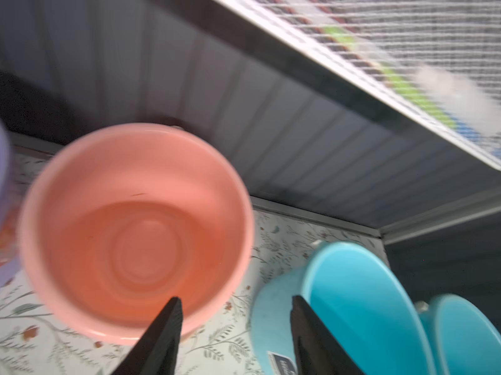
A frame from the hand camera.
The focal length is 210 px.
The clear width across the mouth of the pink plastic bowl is 0.191 m.
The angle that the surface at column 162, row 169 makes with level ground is 84°.
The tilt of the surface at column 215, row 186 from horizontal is 81°.
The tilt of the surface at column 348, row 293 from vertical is 10°.
